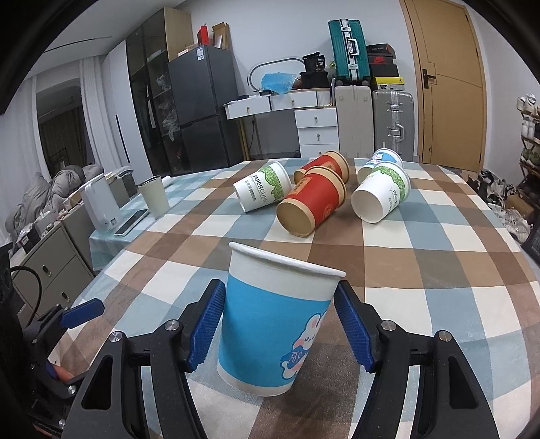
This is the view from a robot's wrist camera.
[request] Can the hand, opened 13 centimetres, get around the red cup at 319,192?
[reply] Yes
[request] Now determine: the red cup at 319,192 or the white appliance at 109,212, which is farther from the camera?
[reply] The white appliance
[request] At what distance from the camera does the cartoon animal at 291,362 appear?
[reply] 9.8 centimetres
[request] Work out how far the phone at 135,218 is from the camera's viewpoint.
[reply] 70.9 centimetres
